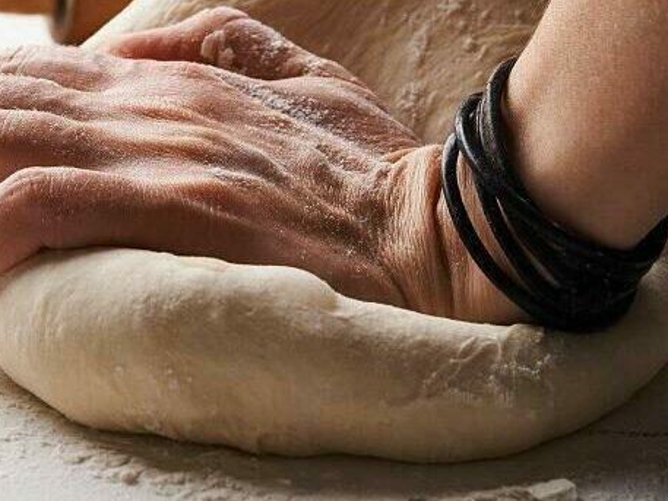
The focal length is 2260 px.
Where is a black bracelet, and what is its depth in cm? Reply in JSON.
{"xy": [534, 237], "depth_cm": 57.2}
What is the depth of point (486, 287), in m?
0.59
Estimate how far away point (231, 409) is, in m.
0.56
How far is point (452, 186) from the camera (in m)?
0.59
